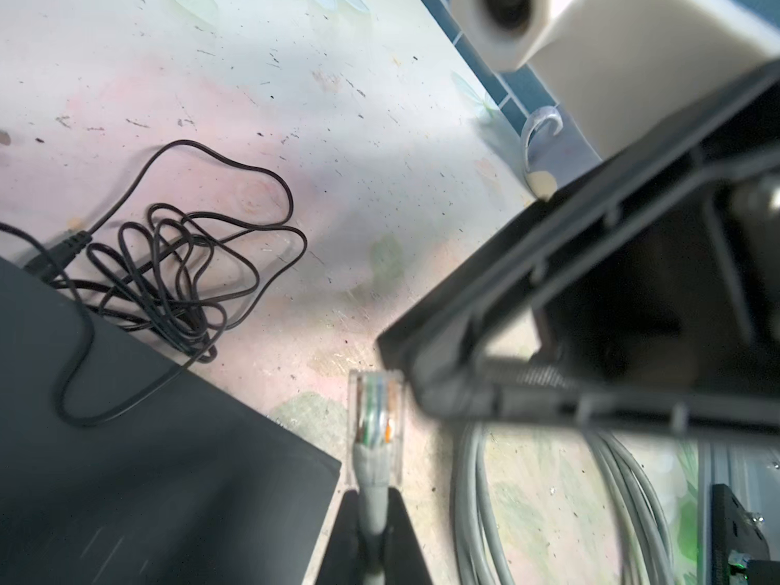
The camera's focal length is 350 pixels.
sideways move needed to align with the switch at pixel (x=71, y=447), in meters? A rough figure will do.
0.09 m to the left
